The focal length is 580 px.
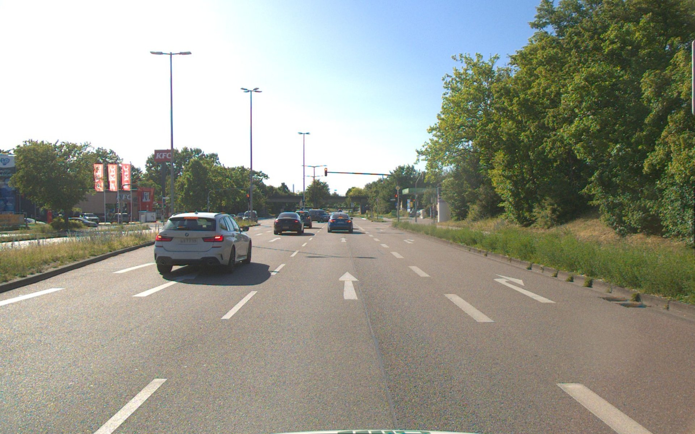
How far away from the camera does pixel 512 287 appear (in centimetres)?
1239

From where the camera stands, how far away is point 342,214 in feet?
144

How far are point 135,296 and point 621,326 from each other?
25.6 ft

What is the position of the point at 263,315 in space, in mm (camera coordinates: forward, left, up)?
(8576, 1311, -1436)

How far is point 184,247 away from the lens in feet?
43.5

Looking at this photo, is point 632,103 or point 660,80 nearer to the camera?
point 660,80

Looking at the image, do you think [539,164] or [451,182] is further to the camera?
[451,182]

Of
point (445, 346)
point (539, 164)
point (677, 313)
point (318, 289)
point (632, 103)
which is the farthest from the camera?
point (539, 164)

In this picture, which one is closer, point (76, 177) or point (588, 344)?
point (588, 344)

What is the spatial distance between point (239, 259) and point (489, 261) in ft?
27.2

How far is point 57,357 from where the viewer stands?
19.7 feet

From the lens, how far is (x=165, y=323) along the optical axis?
25.9ft

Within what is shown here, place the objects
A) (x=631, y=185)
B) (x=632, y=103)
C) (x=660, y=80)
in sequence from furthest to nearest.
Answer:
(x=631, y=185)
(x=632, y=103)
(x=660, y=80)

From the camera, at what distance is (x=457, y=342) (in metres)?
7.06

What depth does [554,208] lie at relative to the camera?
30.7m

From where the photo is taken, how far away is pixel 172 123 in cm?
3398

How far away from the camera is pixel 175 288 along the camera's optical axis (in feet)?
37.4

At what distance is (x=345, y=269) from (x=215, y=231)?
375 cm

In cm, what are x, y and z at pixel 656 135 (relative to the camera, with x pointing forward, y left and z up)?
(1855, -963, 237)

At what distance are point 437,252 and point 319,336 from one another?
52.6ft

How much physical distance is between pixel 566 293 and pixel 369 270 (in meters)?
5.45

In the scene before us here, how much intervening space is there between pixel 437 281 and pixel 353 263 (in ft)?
15.5

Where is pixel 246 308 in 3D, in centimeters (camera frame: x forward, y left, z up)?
(923, 168, -143)
